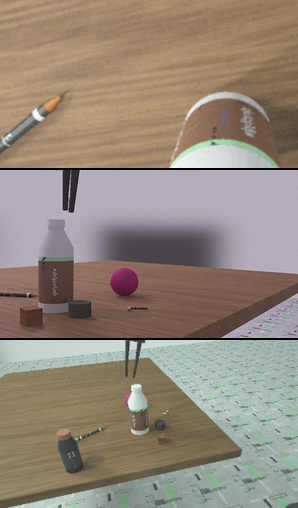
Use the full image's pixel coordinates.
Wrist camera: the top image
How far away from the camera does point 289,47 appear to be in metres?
0.248

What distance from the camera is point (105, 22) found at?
10.52 inches

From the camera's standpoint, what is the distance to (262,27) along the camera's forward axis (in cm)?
24.8

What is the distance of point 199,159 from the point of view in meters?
0.165

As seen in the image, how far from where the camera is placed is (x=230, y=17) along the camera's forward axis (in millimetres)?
251

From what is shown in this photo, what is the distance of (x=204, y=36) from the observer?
0.842 feet

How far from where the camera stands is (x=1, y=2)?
0.278 meters

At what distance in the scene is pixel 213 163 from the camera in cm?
16.0
